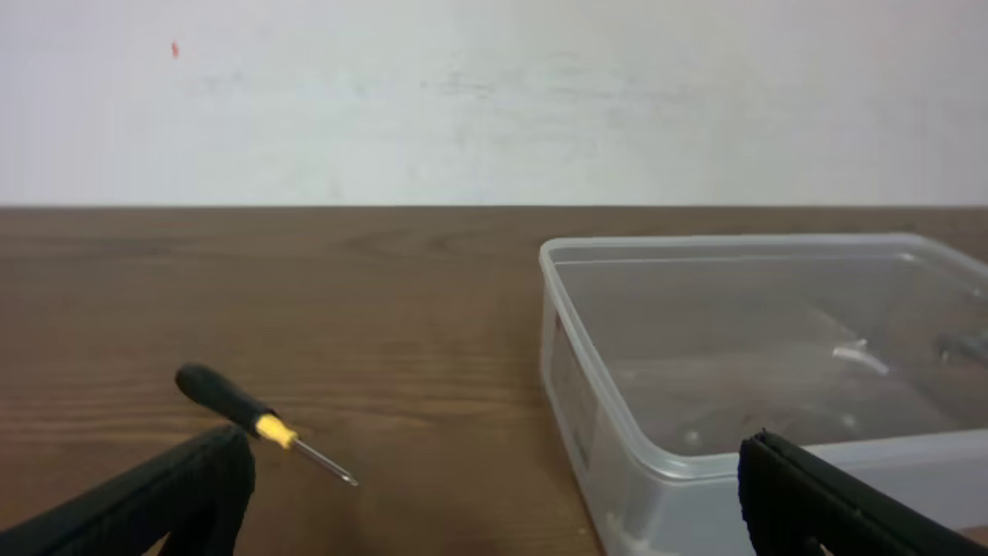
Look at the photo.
Determine if the container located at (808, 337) is positioned left of the end effector.
[a] No [b] Yes

a

Is the black-and-yellow screwdriver left or right of the robot hand?
[a] right [b] left

b

